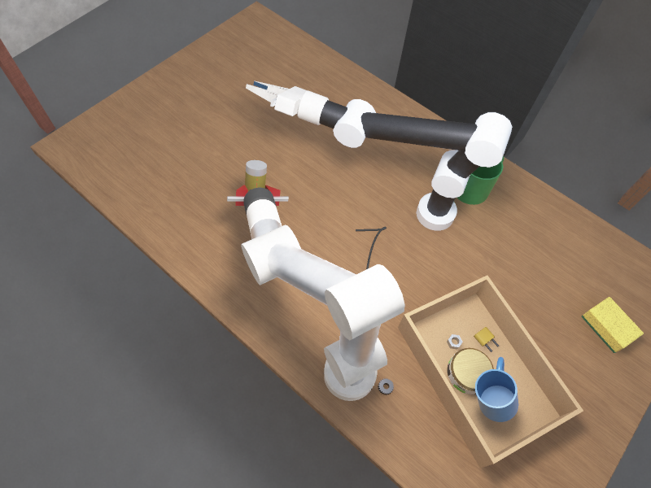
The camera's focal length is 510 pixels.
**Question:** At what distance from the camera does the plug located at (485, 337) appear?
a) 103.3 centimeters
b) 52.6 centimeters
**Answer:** a

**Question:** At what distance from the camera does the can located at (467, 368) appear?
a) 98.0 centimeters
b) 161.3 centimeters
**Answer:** a

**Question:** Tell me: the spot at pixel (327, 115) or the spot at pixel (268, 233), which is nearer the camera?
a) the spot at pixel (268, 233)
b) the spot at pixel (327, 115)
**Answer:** a

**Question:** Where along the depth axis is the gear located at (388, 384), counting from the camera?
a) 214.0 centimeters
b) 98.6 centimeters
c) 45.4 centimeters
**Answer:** b

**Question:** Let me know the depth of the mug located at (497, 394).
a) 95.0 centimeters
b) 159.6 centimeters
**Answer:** a

